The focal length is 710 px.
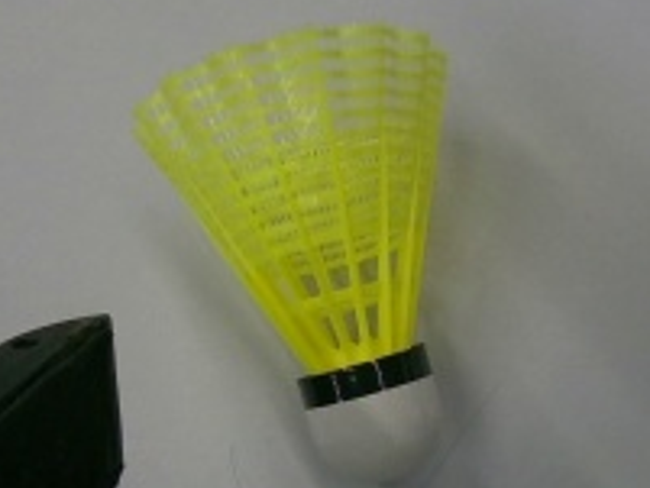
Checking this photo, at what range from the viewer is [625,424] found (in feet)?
0.449

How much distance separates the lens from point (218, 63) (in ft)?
0.399

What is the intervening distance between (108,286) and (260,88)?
75 millimetres

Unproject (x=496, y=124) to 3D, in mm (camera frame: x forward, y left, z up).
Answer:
(171, -42, 29)

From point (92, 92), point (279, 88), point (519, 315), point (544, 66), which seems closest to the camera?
point (279, 88)

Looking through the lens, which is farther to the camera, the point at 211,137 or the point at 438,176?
the point at 438,176

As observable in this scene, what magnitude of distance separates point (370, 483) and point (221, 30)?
0.127m

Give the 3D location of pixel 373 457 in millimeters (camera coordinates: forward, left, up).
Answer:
(129, -9, -40)

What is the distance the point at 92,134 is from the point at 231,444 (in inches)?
3.63

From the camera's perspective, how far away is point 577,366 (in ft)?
0.471

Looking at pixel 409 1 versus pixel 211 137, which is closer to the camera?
pixel 211 137

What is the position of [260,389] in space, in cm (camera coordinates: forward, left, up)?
(15.6, 1.4, -3.2)

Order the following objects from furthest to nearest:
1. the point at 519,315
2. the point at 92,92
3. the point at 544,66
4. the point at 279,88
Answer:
1. the point at 92,92
2. the point at 544,66
3. the point at 519,315
4. the point at 279,88

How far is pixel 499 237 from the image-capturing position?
0.159 metres

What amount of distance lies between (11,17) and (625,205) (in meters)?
0.178

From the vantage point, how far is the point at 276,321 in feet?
0.445

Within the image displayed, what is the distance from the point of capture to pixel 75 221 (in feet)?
0.600

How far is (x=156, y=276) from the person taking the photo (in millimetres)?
172

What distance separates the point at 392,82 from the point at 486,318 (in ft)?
0.189

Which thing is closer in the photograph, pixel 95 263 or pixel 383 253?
pixel 383 253

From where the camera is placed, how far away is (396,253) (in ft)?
0.424

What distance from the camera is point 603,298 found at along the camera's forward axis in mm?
148
